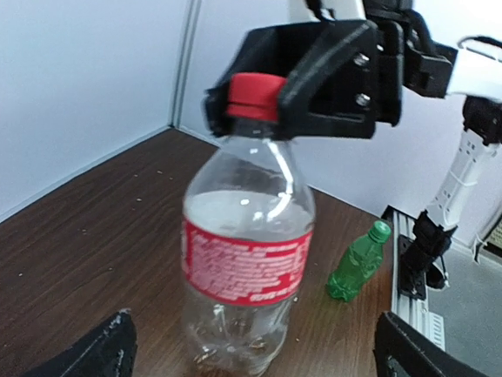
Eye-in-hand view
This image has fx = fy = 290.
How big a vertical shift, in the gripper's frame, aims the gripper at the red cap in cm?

7.2 cm up

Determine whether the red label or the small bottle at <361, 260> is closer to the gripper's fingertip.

the red label

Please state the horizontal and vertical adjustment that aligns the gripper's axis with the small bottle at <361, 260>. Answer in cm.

16.5 cm right / 19.8 cm down

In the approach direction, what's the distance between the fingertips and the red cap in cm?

about 5.4 cm

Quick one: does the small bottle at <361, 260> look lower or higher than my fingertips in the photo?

higher

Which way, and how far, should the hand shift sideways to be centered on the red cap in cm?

0.1 cm left

